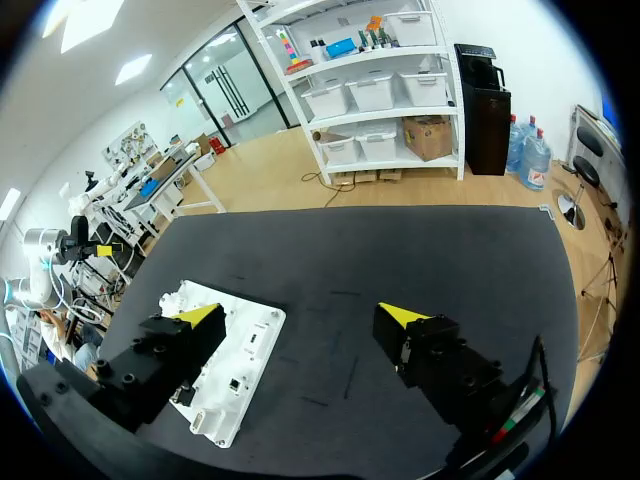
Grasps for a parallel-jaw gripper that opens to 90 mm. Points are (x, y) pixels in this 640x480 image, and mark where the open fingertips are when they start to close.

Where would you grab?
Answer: [[240, 402], [242, 372]]

